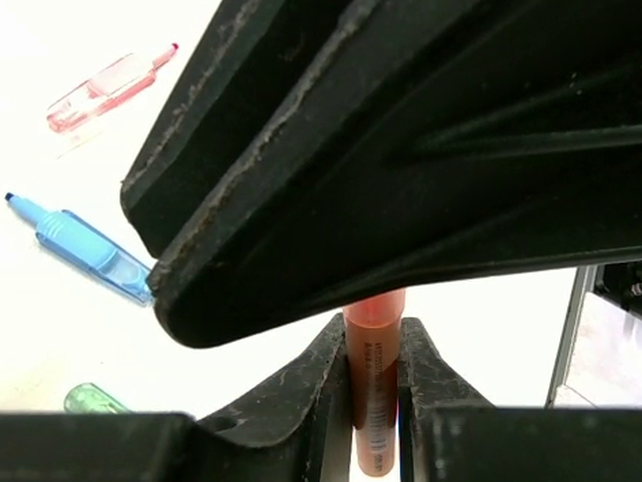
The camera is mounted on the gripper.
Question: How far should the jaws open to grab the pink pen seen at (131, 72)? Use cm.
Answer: 2.8 cm

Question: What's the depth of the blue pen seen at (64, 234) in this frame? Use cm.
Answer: 33.6 cm

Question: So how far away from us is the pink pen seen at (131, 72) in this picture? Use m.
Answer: 0.399 m

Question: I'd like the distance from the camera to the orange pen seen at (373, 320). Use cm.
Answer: 10.5 cm

